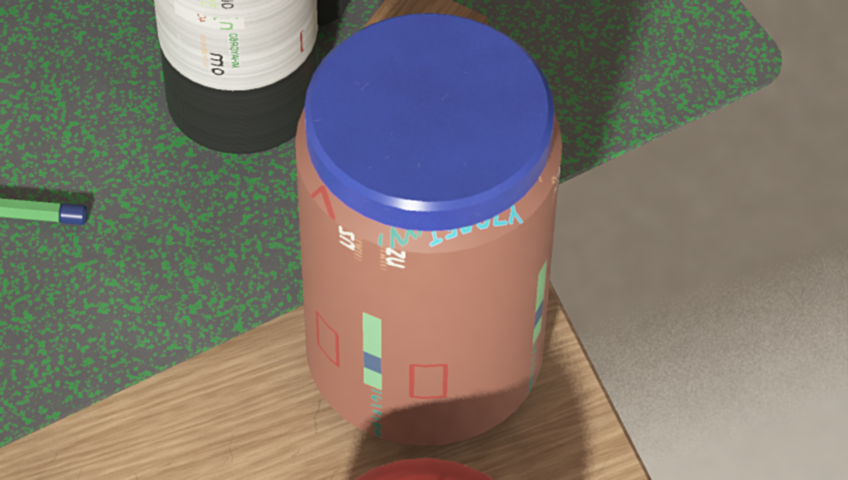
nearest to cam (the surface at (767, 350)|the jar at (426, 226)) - the jar at (426, 226)
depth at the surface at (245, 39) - 0.92 m
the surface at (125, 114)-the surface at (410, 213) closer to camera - the surface at (410, 213)
